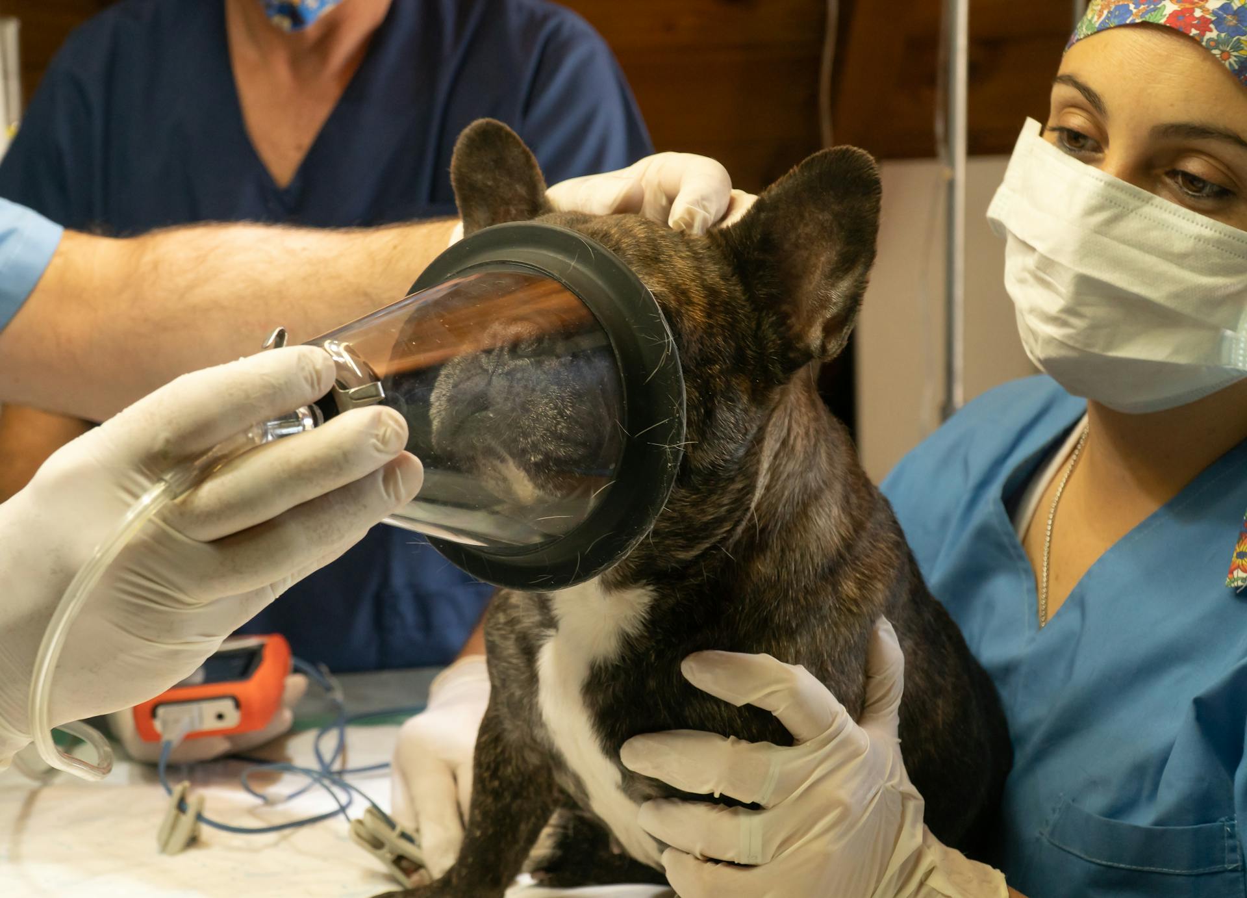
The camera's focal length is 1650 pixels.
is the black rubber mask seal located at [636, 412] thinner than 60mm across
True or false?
false
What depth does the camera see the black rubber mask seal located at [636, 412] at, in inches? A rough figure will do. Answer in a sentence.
In camera coordinates, the black rubber mask seal located at [636, 412] has a depth of 20in.
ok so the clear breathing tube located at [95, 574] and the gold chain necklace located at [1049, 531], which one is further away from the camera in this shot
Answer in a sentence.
Comparing the gold chain necklace located at [1049, 531] and the clear breathing tube located at [95, 574], the more distant object is the gold chain necklace.
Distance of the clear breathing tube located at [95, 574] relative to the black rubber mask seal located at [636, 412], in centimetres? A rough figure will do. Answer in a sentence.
The vector from the black rubber mask seal located at [636, 412] to the clear breathing tube located at [95, 574] has a length of 17cm.
